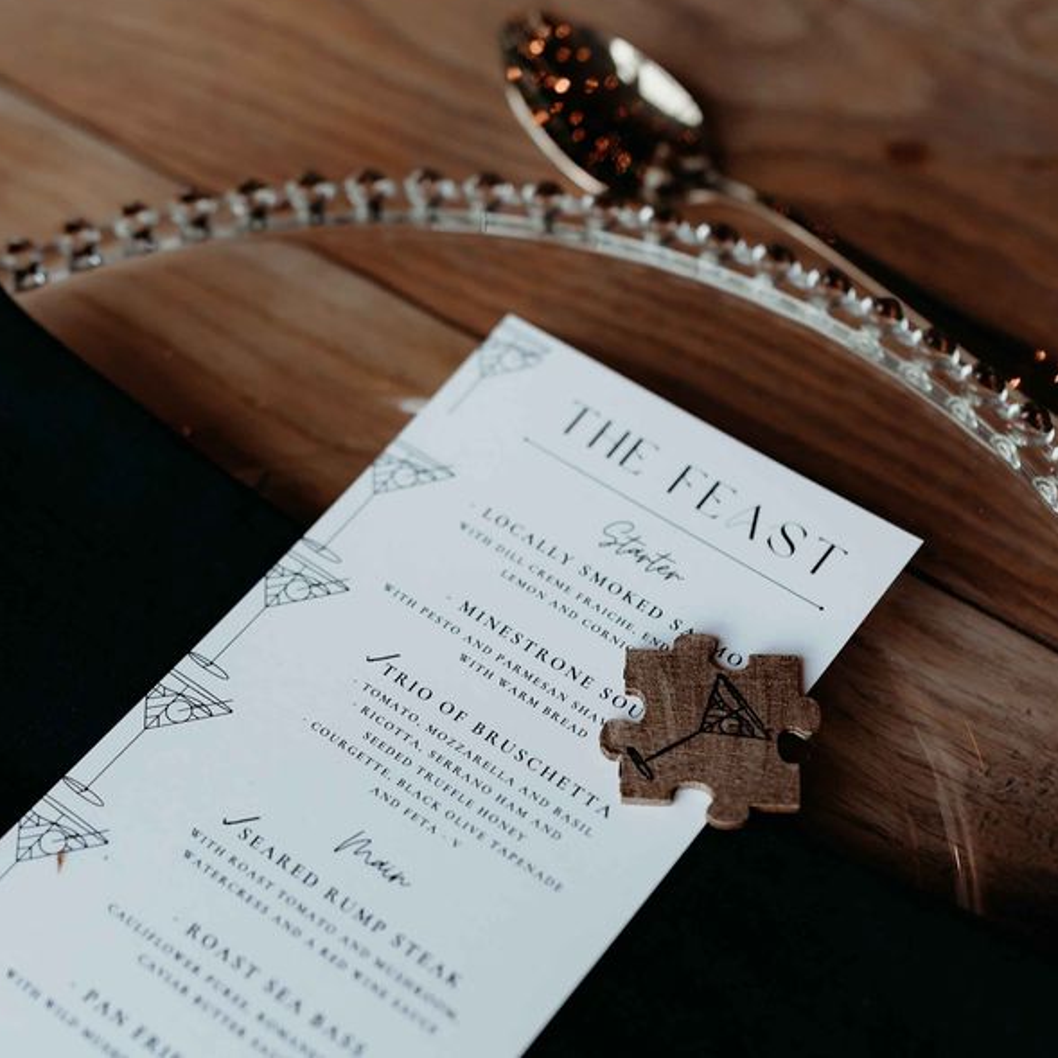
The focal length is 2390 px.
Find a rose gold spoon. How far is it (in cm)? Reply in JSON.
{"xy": [678, 167], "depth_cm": 57.8}
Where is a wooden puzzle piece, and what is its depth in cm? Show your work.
Position in the image: (710, 730)
Edge pixels: (606, 722), (812, 733)
Size in the image = √((812 − 606)² + (733 − 722)²) = 206 px
Actual size ≈ 3.9 cm
Depth = focal length × actual size ÷ size in the image = 2390 × 3.9 ÷ 206 = 45.2 cm
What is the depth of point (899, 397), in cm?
51.6
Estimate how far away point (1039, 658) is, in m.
0.483
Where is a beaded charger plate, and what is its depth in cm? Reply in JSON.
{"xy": [694, 335], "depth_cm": 52.8}
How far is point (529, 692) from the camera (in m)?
0.463
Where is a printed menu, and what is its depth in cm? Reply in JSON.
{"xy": [387, 749], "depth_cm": 45.7}
